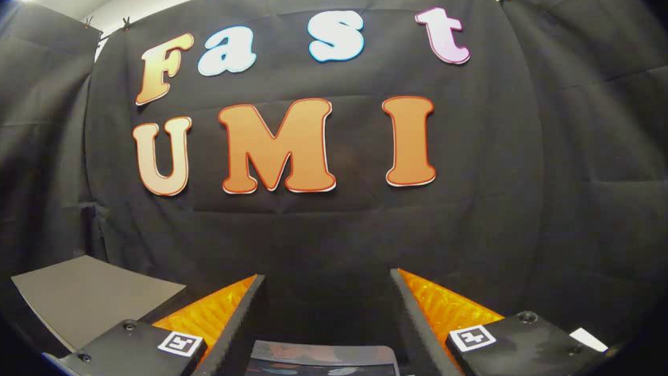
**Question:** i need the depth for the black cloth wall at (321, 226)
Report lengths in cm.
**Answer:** Approx. 80.8cm

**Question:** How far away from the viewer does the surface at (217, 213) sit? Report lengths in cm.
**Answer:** Approx. 82.1cm

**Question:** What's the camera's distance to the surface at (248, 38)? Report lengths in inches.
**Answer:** Approx. 30.3in

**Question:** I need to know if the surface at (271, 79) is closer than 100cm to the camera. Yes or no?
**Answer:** Yes

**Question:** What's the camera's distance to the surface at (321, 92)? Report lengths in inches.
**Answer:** Approx. 30.3in

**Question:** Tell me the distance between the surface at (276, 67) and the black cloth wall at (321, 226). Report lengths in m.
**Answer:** Approx. 0.629m

